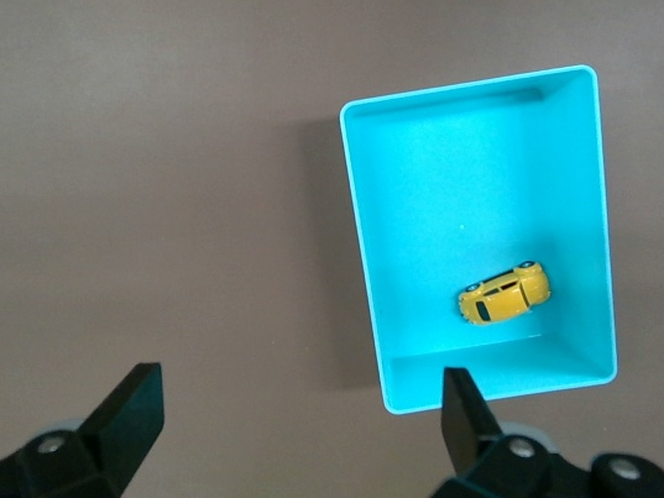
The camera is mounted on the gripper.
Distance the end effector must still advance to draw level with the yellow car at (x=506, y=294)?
Around 36.6 cm forward.

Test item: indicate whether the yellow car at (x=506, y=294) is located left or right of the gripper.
Right, judging by the image.

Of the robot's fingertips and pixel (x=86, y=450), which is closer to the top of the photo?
The robot's fingertips are nearer the top of the photo than pixel (x=86, y=450).

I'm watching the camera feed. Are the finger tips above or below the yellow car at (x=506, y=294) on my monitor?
In the photo, the finger tips are below the yellow car at (x=506, y=294).

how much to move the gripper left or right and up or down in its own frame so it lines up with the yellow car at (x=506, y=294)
It's 20.4 cm right and 8.7 cm down in the gripper's frame.

